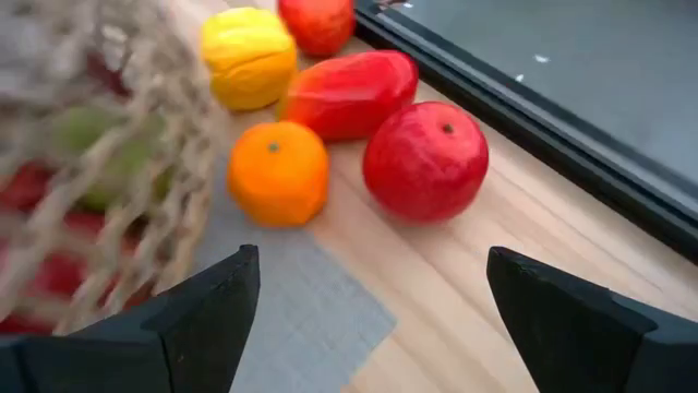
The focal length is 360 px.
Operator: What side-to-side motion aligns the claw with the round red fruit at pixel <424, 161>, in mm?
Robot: 36 millimeters right.
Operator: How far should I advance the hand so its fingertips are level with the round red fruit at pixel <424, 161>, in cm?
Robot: 11.1 centimeters.
